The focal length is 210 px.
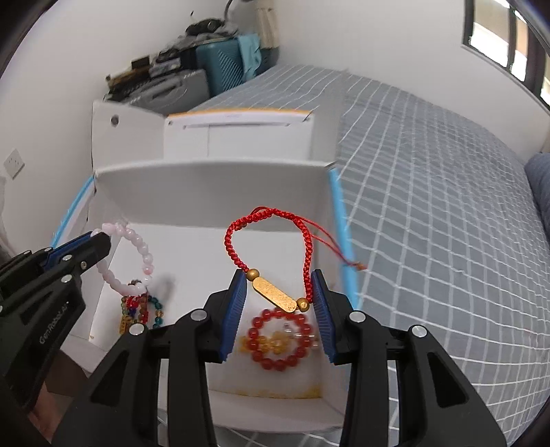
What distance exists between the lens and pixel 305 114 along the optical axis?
0.41m

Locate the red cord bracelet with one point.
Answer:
(271,255)

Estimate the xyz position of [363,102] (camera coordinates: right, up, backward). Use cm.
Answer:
(33.2, 48.2, -69.9)

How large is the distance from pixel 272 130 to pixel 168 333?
1.395ft

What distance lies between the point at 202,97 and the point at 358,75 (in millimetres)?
770

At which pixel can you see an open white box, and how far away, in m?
(212,192), 0.251 m

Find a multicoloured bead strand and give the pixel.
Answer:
(141,307)

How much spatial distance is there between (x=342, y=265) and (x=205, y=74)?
0.93 m

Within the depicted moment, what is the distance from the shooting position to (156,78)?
0.60 metres

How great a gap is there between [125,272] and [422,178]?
2.065 ft

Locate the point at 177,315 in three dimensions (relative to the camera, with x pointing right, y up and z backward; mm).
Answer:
(-129, -115, -226)

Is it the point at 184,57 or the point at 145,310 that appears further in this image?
the point at 184,57

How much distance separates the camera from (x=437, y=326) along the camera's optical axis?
0.20 metres

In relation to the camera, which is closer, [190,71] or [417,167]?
[417,167]

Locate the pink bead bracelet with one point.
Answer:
[129,261]

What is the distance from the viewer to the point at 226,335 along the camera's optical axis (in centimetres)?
7.0

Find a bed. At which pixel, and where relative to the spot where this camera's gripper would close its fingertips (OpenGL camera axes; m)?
(430,178), offset (0.372, 0.149, -0.295)

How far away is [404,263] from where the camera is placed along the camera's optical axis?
0.27 metres

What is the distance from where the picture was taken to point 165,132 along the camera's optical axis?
0.41m

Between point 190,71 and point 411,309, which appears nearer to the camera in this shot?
point 411,309

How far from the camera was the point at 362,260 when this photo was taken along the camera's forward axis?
0.903 ft

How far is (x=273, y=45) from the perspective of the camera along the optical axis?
838 mm
